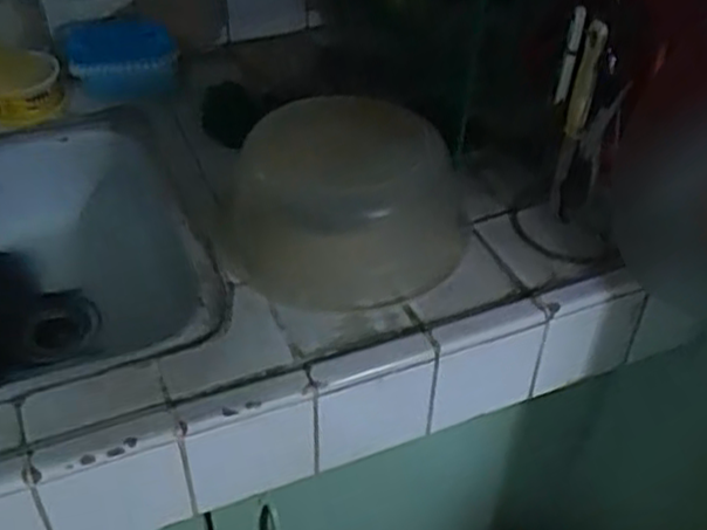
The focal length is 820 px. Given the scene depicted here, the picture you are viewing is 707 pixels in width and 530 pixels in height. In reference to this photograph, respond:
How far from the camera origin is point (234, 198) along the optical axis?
80.6 centimetres

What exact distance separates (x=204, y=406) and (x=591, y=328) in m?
0.357

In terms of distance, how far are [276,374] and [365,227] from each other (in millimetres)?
157

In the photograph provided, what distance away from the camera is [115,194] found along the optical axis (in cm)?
93.7

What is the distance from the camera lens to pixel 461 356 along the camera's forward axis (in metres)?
0.707

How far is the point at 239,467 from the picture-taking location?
68.0 cm

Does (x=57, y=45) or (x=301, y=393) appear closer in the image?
(x=301, y=393)

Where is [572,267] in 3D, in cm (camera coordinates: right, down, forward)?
(20.4, 0.2, 77.5)

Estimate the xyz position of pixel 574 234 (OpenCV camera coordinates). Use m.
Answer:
(0.213, -0.029, 0.803)

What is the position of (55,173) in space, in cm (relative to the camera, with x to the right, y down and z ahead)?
(-35.2, -10.8, 96.1)

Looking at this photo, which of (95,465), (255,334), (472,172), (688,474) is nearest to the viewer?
(95,465)

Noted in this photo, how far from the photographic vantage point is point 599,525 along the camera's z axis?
1182 millimetres

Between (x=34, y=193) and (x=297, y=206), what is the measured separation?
0.375m

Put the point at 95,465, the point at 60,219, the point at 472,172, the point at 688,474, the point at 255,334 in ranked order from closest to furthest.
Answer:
the point at 95,465, the point at 255,334, the point at 472,172, the point at 60,219, the point at 688,474

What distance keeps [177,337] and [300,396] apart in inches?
5.01

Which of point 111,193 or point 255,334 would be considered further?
point 111,193

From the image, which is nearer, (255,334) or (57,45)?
(255,334)

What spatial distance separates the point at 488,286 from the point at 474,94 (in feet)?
0.678

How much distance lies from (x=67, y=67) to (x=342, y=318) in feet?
1.787

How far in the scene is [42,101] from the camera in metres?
0.984

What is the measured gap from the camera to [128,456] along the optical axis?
61.9 cm

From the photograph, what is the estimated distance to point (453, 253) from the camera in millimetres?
780

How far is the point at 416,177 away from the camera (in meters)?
0.728
